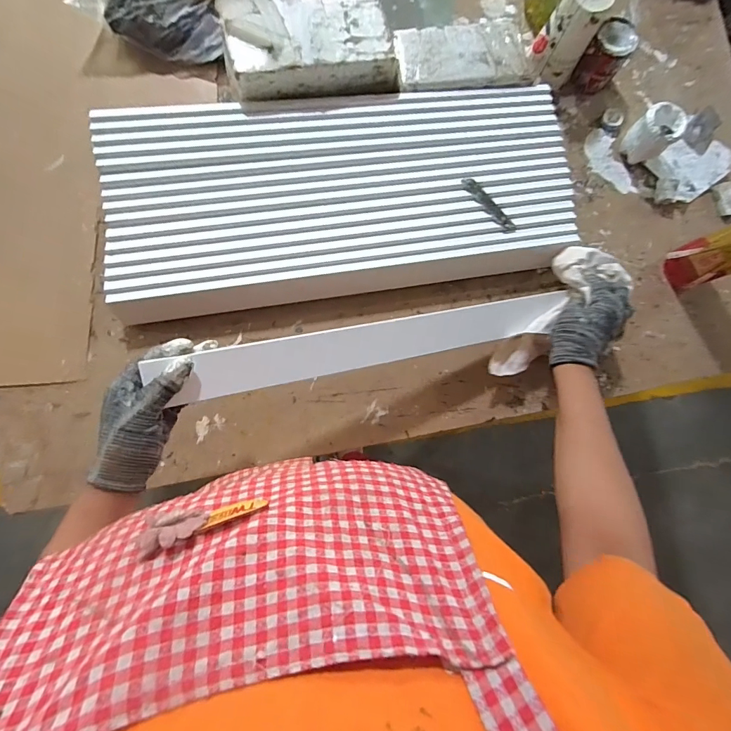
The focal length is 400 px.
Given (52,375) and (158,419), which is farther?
(52,375)

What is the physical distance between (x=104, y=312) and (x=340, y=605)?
53.9 cm

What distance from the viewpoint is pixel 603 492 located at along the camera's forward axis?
416mm

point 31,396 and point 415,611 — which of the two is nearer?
point 415,611

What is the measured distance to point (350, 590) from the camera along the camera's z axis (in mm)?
183

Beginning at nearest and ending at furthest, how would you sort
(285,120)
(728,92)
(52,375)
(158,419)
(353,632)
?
1. (353,632)
2. (158,419)
3. (52,375)
4. (285,120)
5. (728,92)

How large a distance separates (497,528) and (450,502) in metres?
1.493

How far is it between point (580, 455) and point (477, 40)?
619 mm

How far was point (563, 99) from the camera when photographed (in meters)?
0.688

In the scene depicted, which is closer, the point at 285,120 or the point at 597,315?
the point at 597,315

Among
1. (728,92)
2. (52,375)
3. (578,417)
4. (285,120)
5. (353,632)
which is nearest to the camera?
(353,632)

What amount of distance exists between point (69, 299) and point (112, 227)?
11.7 cm

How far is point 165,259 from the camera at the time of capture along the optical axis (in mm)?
545

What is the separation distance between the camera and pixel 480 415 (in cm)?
59.6

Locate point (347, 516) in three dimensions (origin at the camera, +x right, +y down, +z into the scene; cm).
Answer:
(-1.0, 8.4, 22.5)

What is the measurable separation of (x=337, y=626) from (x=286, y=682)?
2.8 cm

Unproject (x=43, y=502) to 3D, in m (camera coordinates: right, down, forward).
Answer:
(-0.417, 0.177, 0.523)

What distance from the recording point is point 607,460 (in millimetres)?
437

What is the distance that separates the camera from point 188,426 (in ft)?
1.801

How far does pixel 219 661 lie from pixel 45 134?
0.712 m

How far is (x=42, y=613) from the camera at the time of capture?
19.0 centimetres

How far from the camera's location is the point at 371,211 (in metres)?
0.594

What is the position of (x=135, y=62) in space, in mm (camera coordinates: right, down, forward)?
(-337, -445, 592)
